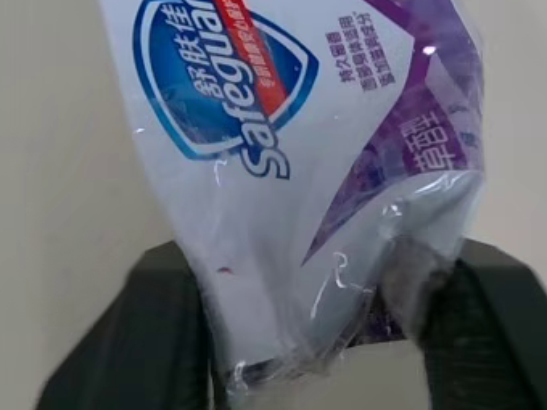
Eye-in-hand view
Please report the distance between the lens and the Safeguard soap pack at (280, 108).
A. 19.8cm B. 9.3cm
B.
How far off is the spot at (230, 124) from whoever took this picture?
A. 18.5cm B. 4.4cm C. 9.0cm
C.
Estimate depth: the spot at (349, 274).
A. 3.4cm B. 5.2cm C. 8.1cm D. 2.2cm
C.
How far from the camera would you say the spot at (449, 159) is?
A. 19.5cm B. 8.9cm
B.
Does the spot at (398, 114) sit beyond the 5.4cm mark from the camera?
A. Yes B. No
A.
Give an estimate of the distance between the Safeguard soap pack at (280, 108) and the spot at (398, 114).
1.7cm
